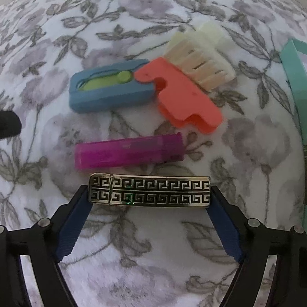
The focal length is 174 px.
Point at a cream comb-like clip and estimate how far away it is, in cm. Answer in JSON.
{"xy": [202, 60], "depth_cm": 10.8}
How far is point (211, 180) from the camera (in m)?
0.12
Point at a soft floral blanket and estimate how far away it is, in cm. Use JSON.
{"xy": [115, 265], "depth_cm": 10.8}
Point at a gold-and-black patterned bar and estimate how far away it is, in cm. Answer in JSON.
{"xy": [149, 191], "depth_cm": 10.5}
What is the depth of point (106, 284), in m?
0.10
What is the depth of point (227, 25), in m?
0.15
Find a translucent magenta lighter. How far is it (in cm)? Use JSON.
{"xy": [128, 153], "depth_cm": 11.9}
